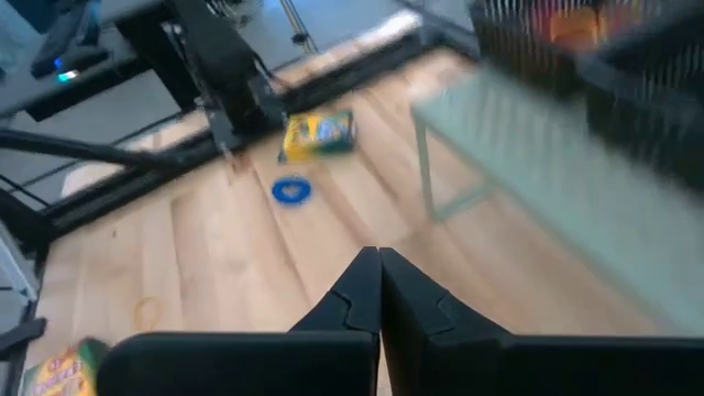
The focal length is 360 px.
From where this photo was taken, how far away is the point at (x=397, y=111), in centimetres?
54.8 centimetres

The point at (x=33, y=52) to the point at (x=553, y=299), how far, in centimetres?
135.9 centimetres

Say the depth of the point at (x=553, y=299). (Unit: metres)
0.315 metres

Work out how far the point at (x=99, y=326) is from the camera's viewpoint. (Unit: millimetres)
423 millimetres

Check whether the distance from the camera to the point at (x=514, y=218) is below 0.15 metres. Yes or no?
no

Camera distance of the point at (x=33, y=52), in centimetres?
98.7 centimetres

